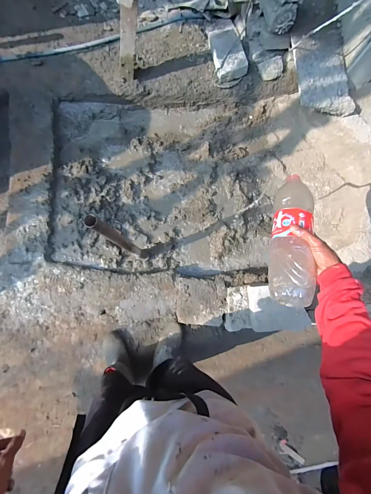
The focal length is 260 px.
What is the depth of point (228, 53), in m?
1.290
